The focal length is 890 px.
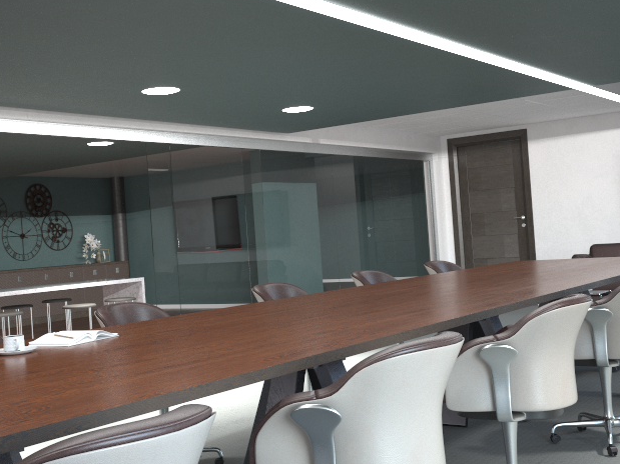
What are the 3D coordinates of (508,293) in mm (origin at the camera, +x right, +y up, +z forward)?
(874, -273, 4014)

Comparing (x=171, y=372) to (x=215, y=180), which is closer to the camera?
(x=171, y=372)

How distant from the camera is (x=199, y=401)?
5.71 metres

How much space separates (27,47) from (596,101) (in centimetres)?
661

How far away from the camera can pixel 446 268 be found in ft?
23.1

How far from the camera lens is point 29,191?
13283mm

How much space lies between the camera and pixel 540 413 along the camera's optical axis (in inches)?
118

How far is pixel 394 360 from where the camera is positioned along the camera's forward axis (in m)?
2.03

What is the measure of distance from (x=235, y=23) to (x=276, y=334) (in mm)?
1801

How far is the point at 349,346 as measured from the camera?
2495mm

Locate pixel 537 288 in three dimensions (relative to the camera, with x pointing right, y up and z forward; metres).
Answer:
(1.05, -0.26, 4.21)

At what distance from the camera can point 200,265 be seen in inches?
301

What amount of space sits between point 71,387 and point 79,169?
36.7 feet

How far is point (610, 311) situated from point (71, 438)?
3091 mm

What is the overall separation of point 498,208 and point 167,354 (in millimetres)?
9156

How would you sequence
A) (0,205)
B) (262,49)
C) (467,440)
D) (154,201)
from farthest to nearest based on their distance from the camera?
(0,205), (154,201), (262,49), (467,440)

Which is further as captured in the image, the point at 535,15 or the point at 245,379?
the point at 535,15

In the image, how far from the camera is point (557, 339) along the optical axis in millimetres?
2954

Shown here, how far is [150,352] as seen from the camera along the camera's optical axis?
2610mm

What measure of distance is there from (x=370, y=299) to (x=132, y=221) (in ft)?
36.1

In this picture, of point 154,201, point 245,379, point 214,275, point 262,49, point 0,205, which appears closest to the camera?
point 245,379

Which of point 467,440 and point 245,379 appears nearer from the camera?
point 245,379

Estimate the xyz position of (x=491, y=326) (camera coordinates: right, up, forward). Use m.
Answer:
(0.94, -0.49, 4.73)
